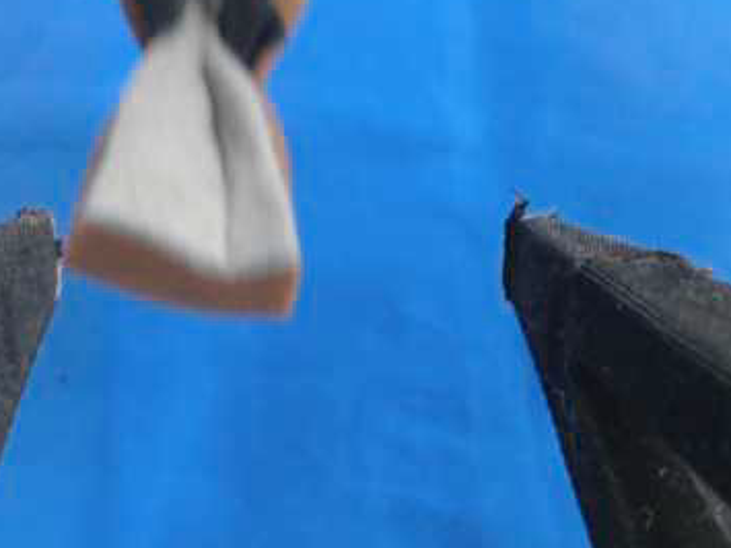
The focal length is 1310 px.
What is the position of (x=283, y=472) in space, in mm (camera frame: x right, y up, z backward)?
(-23, -55, -365)

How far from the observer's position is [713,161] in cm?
43.1

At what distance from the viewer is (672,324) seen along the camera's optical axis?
0.117m

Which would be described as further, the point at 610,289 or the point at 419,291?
the point at 419,291

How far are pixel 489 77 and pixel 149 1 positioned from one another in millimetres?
212

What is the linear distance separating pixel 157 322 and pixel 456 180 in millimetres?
106

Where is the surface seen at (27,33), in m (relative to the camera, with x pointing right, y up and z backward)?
(-0.115, 0.082, -0.437)

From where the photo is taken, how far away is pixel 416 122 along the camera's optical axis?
0.431 meters

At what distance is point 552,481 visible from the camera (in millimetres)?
369

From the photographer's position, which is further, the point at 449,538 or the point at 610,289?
the point at 449,538

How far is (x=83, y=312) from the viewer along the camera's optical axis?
0.385 metres

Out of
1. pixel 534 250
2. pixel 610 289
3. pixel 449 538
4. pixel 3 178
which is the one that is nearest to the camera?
pixel 610 289

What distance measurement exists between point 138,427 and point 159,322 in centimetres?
3.4

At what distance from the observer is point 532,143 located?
431mm

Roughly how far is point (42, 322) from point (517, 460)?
231mm

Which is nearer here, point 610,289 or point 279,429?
point 610,289

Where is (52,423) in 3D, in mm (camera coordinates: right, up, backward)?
(-88, -42, -366)

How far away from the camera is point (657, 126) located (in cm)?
43.8

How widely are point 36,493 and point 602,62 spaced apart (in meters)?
0.236

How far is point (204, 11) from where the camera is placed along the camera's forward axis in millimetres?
256

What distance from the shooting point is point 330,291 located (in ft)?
1.296

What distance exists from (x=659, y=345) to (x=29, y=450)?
0.907 feet

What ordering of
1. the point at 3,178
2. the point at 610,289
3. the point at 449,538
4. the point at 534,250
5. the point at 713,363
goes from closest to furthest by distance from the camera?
the point at 713,363 < the point at 610,289 < the point at 534,250 < the point at 449,538 < the point at 3,178
